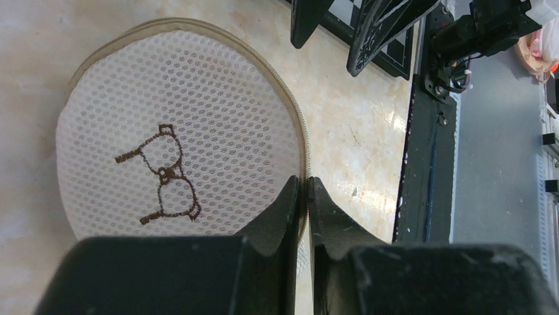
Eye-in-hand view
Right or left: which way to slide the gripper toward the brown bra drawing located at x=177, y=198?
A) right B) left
B)
